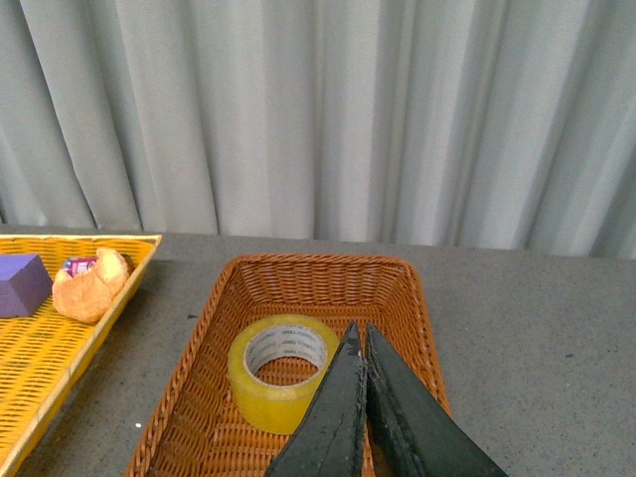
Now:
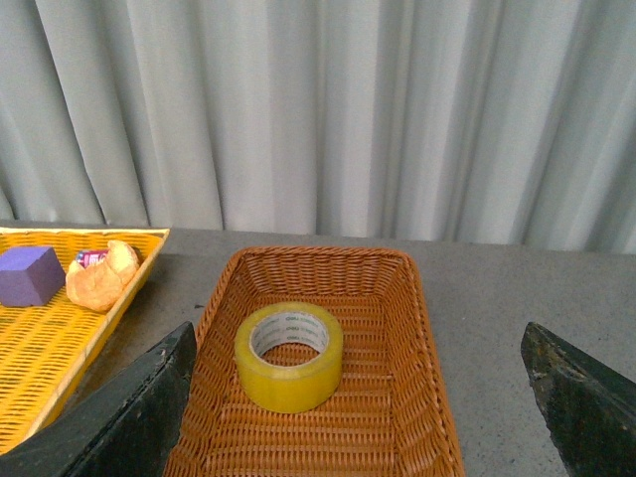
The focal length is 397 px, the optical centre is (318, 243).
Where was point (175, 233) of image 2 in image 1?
[168, 237]
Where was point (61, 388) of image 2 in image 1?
[43, 410]
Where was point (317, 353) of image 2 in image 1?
[315, 368]
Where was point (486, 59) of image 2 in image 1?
[490, 58]
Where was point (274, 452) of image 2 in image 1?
out of view
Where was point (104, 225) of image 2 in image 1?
[96, 229]
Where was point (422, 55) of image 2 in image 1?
[424, 54]
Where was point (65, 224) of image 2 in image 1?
[55, 228]
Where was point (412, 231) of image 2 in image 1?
[413, 235]
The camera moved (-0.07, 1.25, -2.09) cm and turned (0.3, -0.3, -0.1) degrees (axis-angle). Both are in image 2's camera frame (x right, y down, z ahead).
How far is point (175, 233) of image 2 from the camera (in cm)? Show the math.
In image 1: (168, 237)
Lens distortion: small
With the camera's turn undone = (168, 237) rotated by (-0.3, 0.3, 0.1) degrees = (170, 239)
Parallax in y = 239 - 233 = 6 px, too small to triangulate
Depth by eye ≈ 71.4 cm
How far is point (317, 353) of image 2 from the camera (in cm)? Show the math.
In image 1: (315, 368)
Lens distortion: small
With the camera's turn undone = (315, 368) rotated by (-0.3, 0.3, 0.1) degrees = (317, 370)
Parallax in y = 370 - 353 = 17 px
Pixels from centre = 370 - 243 = 127 px
Depth = (focal length * move down - pixels from centre * move ahead) / parallax = (397 * 1.25 - 127 * (-2.09)) / 17 = (496.25 - (-265.43)) / 17 = 761.68 / 17 = 44.8 cm
